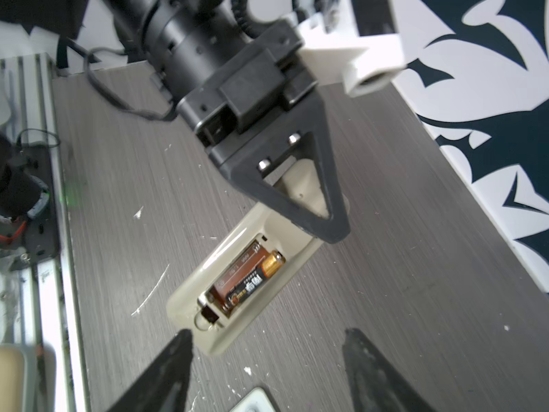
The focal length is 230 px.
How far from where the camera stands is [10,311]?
0.30m

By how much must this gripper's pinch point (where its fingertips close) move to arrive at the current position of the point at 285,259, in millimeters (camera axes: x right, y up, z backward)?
(9, 21, -48)

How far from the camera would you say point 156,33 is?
0.12 meters

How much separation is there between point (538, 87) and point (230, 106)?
0.54 m

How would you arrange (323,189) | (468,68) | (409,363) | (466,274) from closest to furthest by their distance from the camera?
1. (323,189)
2. (409,363)
3. (466,274)
4. (468,68)

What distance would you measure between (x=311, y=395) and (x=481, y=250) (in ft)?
1.27

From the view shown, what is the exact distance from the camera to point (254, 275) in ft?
0.45

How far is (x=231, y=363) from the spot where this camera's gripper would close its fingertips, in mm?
276

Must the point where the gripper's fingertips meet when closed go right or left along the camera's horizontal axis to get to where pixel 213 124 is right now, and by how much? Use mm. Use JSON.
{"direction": "left", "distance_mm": 25}

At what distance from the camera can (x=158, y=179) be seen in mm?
405

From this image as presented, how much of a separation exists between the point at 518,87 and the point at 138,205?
0.67 meters

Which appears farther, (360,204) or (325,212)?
(360,204)

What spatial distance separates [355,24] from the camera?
0.14m

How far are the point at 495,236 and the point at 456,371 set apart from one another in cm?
25.2

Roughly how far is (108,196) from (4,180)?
0.12 meters

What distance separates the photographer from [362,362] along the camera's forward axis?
0.08 m

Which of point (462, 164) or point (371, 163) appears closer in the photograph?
point (371, 163)

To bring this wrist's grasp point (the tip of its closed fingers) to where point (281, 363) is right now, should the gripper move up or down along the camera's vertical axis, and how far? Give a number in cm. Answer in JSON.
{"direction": "down", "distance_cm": 15.7}

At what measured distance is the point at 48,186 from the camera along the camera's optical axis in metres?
0.37

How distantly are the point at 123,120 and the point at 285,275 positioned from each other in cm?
46.3

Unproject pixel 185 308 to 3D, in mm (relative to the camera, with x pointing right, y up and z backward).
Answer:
(-54, -58, -139)

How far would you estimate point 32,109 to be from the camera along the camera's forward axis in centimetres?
42.3

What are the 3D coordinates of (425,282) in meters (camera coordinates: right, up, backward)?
(0.257, -0.123, -0.395)

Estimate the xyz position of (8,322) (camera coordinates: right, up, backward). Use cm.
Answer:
(-35.5, -14.6, -29.7)

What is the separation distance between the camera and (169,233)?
1.220 feet

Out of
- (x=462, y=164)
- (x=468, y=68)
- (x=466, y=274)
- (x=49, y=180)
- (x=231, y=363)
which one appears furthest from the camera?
(x=462, y=164)

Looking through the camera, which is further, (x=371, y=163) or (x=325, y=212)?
(x=371, y=163)
